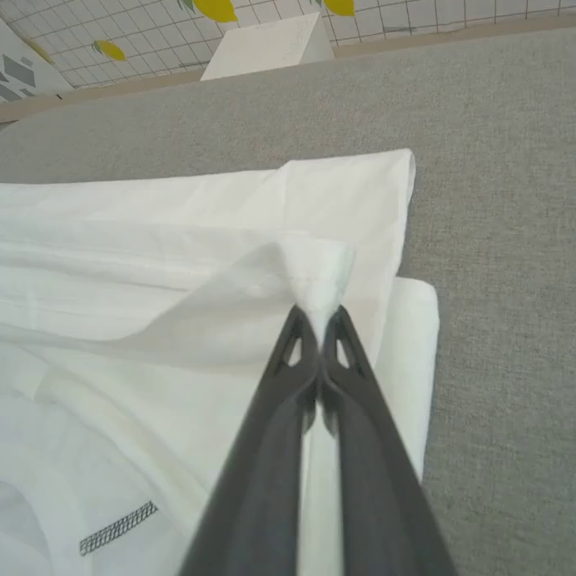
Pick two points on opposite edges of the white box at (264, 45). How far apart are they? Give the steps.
Real span ≈ 23.5 cm
Edge pixels: (214, 54), (327, 35)
Span in the image = √((327 − 214)² + (54 − 35)²) = 115 px
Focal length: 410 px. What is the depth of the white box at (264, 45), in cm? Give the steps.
Depth = focal length × real span / span in the image = 410 × 23.5 / 115 = 83.8 cm
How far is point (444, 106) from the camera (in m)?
0.243
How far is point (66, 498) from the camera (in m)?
0.197
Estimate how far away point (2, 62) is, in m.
1.149
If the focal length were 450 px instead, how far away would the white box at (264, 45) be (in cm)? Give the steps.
Depth = focal length × real span / span in the image = 450 × 23.5 / 115 = 92.0 cm
